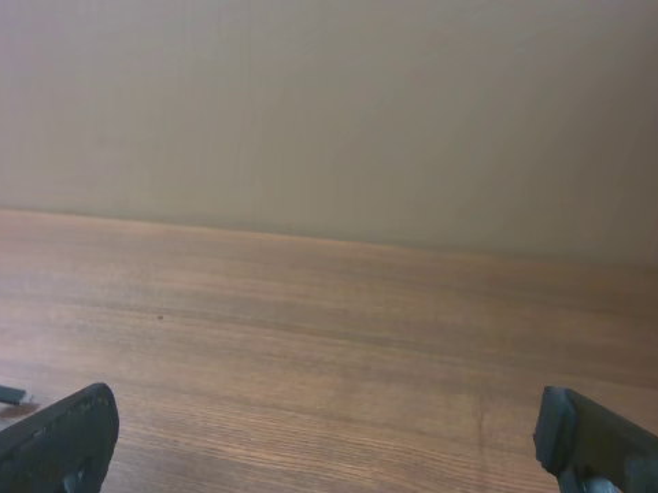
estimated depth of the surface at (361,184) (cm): 61.5
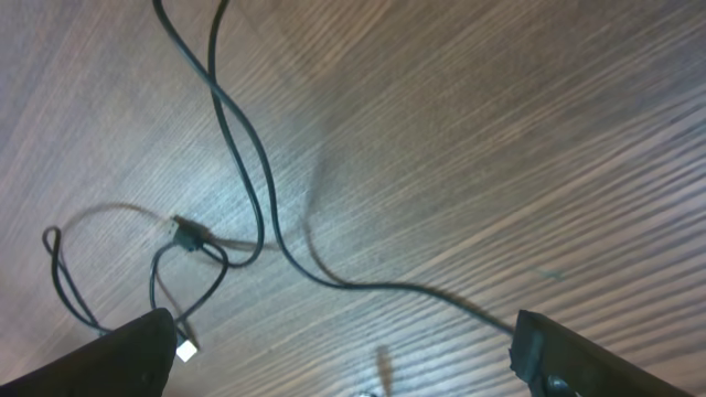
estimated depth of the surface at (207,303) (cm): 28.1
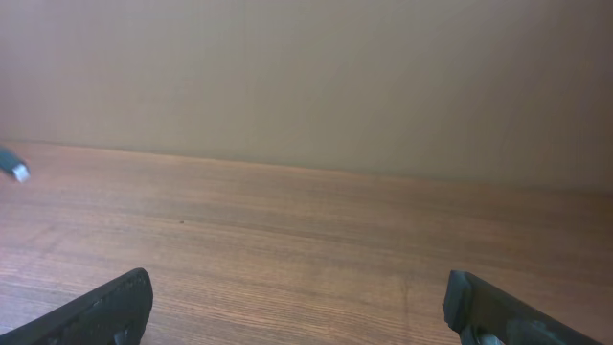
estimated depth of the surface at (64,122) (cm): 70.8
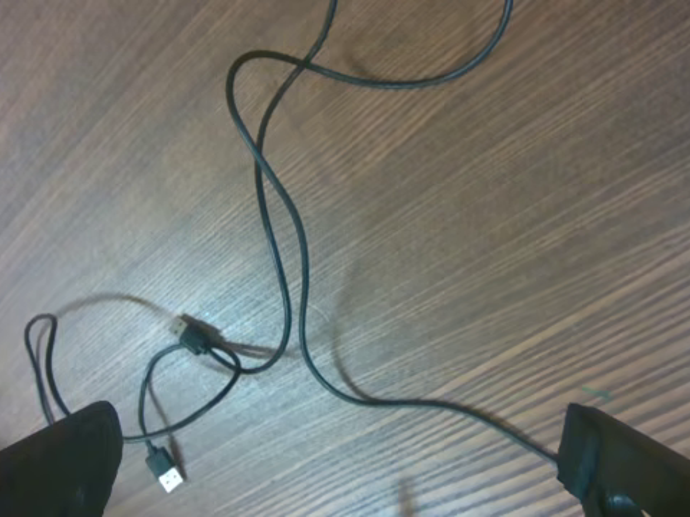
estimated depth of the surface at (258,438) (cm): 30.2
